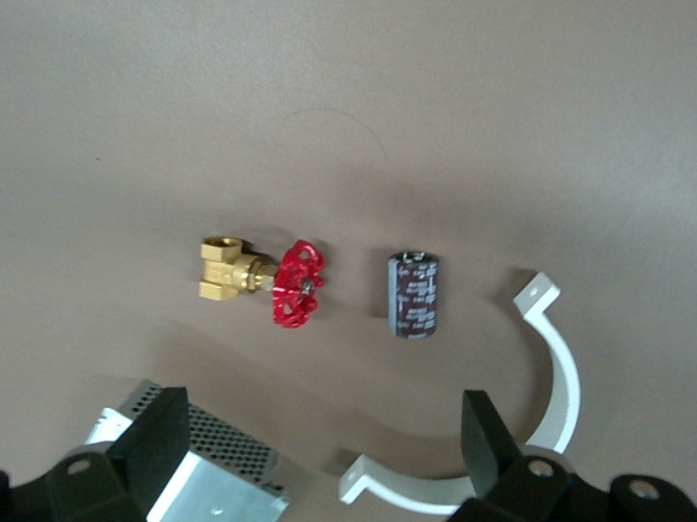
Question: Can the hand, opened 11 mm, get around the capacitor? Return JSON.
Answer: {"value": false}

Question: what length is the capacitor
Report lengths in mm. Roughly is fine. Return JSON.
Answer: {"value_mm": 52}

